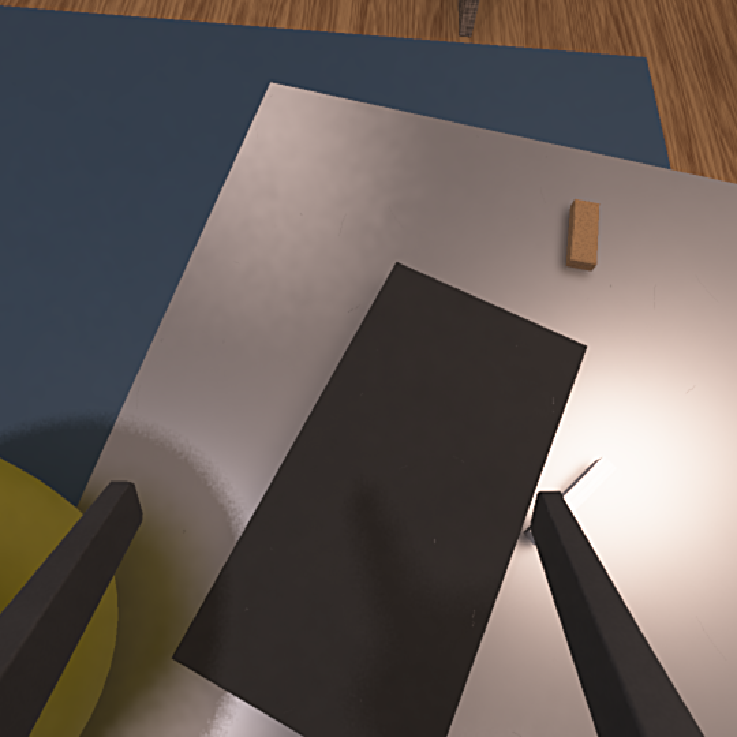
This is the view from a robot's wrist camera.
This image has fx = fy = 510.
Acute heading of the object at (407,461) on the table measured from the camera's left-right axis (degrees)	64
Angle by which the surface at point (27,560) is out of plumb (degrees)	1
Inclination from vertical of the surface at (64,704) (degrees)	5
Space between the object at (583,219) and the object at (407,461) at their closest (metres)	0.065
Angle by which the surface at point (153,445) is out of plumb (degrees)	90
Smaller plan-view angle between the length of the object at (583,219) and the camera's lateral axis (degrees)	78
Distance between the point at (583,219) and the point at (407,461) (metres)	0.220
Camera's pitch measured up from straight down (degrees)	22
